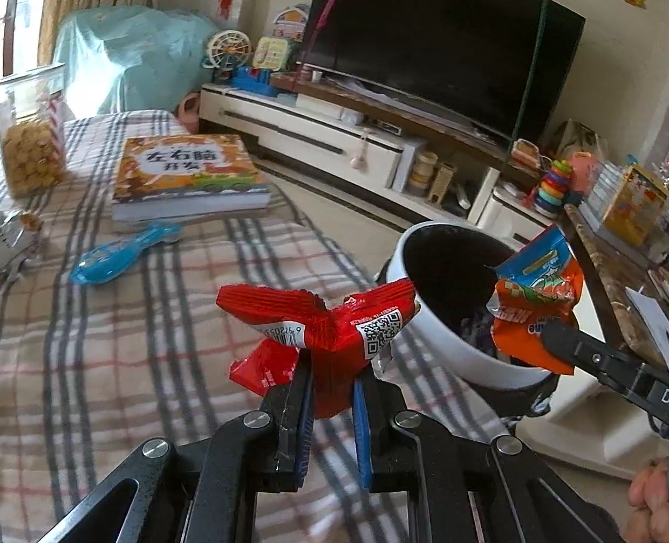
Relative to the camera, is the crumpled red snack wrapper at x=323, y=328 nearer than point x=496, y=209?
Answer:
Yes.
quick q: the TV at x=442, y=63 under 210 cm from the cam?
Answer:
Yes.
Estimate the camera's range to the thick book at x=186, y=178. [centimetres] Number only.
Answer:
31
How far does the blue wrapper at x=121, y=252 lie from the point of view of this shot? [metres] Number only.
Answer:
0.22
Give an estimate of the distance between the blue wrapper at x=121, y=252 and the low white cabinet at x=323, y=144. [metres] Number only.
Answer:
1.33
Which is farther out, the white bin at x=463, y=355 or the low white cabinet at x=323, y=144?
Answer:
low white cabinet
